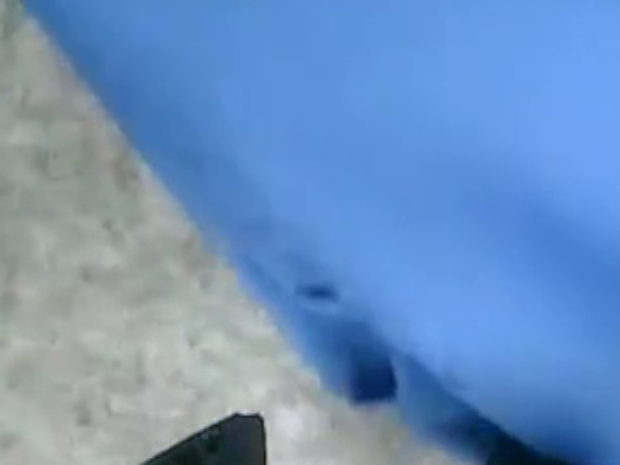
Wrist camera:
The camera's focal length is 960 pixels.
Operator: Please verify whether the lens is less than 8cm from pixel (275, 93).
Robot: No
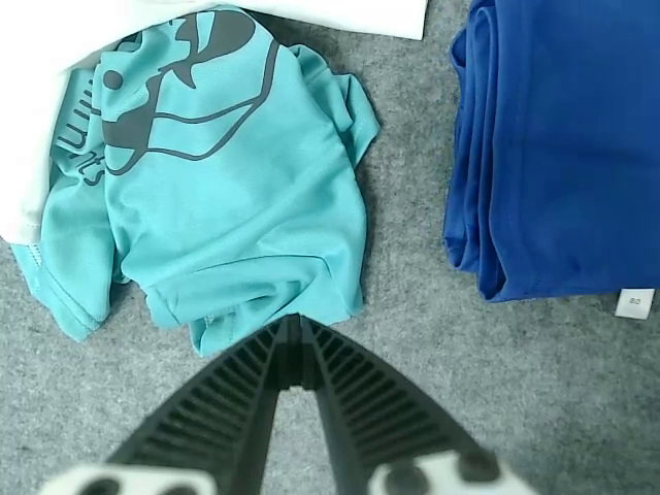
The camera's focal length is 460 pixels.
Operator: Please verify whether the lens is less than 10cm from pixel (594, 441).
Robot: No
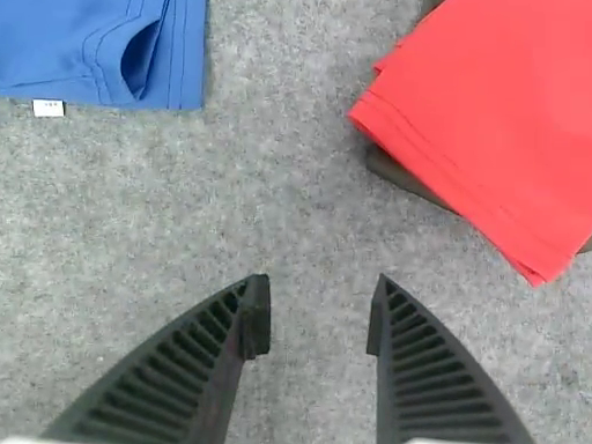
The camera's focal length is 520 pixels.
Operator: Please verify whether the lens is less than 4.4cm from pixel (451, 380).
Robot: No
